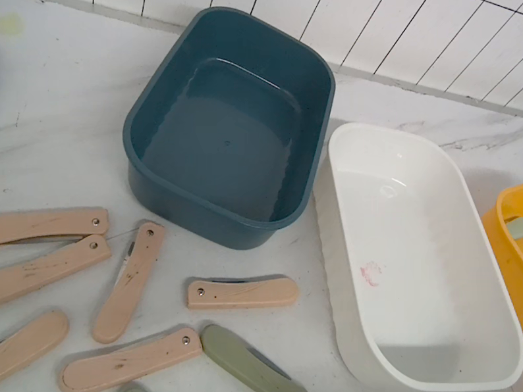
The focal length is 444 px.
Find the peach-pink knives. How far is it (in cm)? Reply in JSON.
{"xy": [131, 289], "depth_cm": 34.1}
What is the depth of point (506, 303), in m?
0.403
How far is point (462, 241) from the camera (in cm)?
45.7
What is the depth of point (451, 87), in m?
0.705
